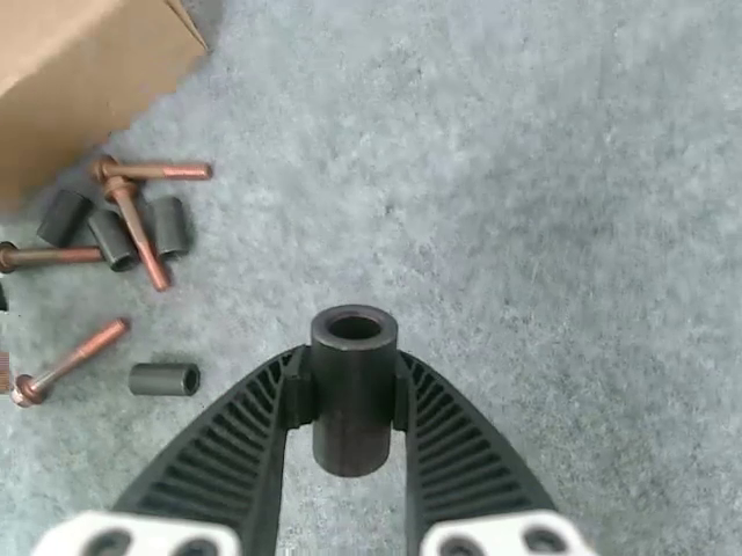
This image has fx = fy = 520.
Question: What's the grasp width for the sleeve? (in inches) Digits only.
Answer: 0.8

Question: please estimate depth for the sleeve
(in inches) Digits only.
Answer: 4.8

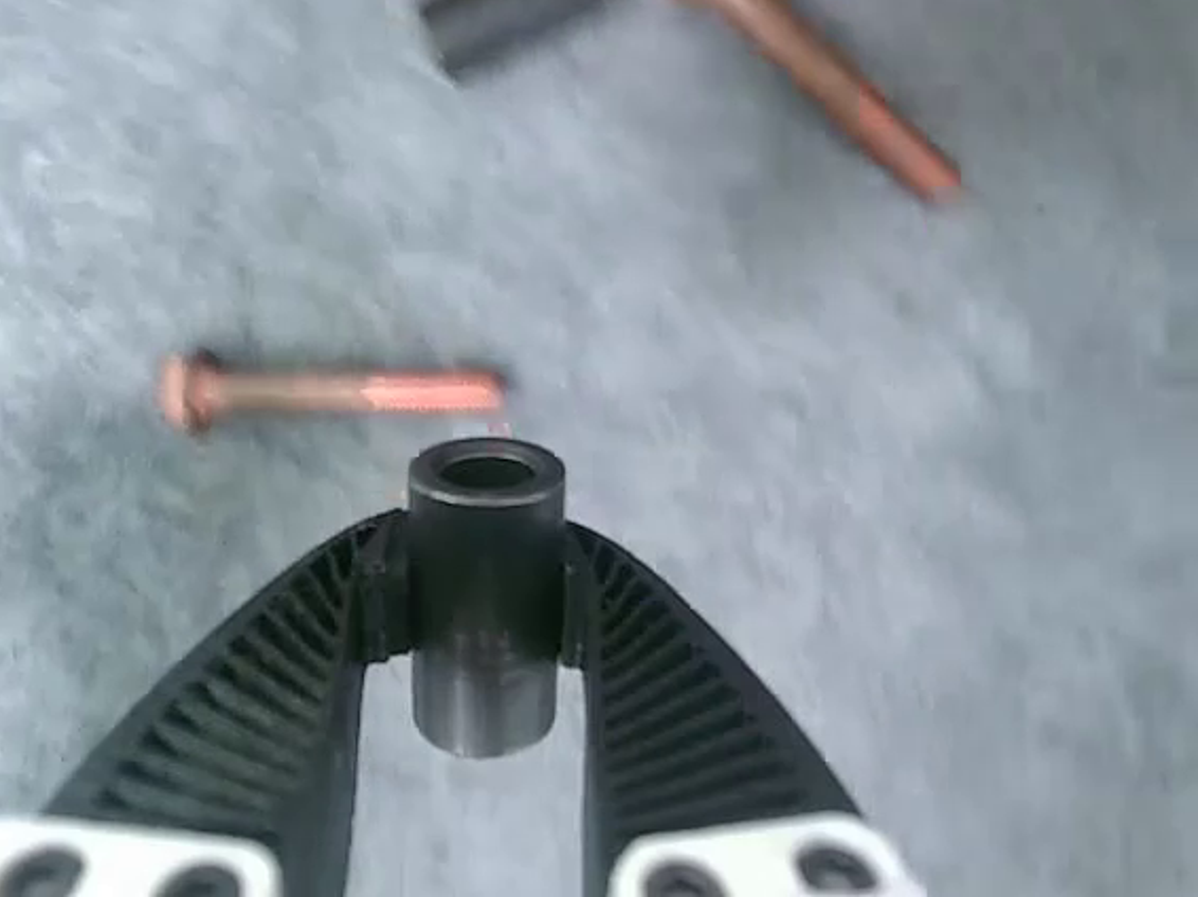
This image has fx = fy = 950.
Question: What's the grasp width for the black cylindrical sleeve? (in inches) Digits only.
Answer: 0.8

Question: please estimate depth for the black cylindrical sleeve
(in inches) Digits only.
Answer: 4.7

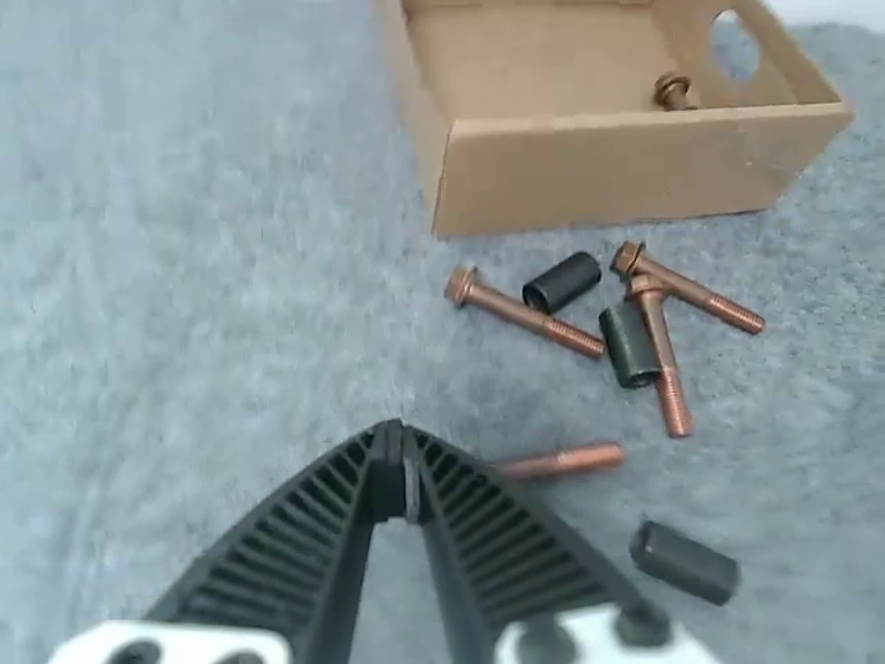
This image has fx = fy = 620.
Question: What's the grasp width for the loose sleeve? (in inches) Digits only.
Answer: 0.7

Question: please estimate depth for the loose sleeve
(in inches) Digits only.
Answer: 8.8

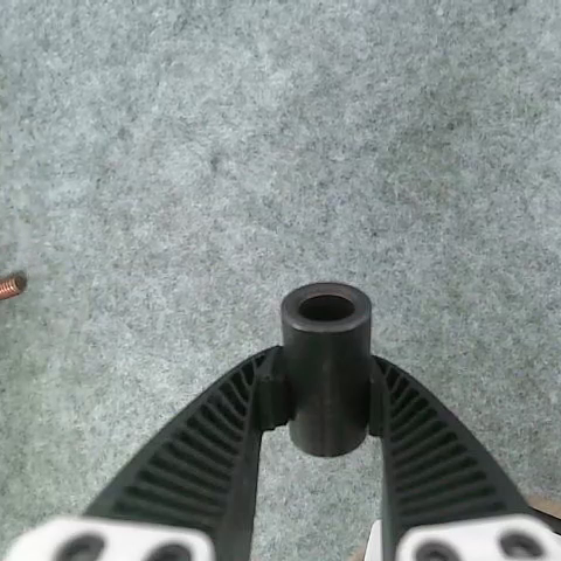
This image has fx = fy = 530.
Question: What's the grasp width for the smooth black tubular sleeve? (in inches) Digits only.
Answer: 0.8

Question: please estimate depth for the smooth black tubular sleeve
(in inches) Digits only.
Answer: 4.6

